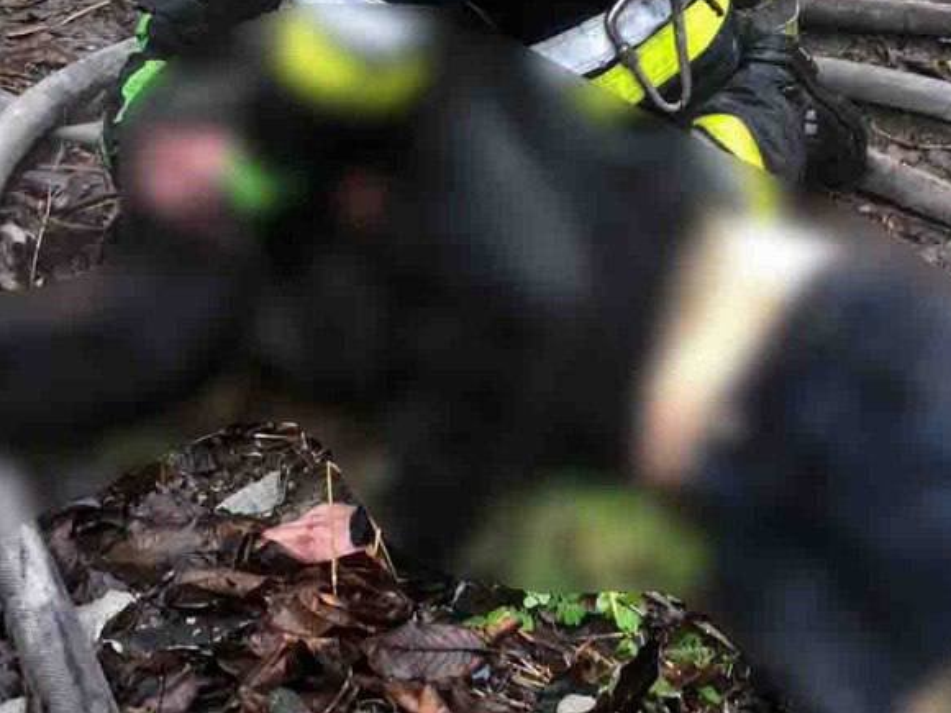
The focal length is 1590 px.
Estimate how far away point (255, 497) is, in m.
2.85
